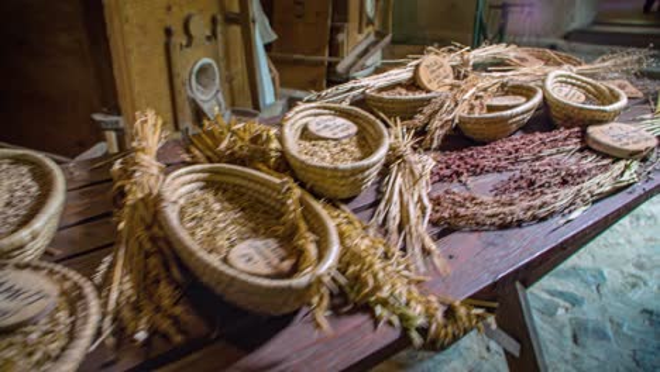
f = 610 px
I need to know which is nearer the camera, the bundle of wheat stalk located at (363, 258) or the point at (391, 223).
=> The bundle of wheat stalk located at (363, 258) is in front.
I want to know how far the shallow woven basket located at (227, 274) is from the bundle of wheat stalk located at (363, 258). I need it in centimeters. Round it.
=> roughly 22 centimeters
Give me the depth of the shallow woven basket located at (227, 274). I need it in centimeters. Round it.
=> Its depth is about 81 centimeters.
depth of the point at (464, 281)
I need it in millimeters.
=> Its depth is about 975 millimeters.
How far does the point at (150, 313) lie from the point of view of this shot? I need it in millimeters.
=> About 848 millimeters from the camera.
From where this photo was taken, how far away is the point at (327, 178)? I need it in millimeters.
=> 1082 millimeters.
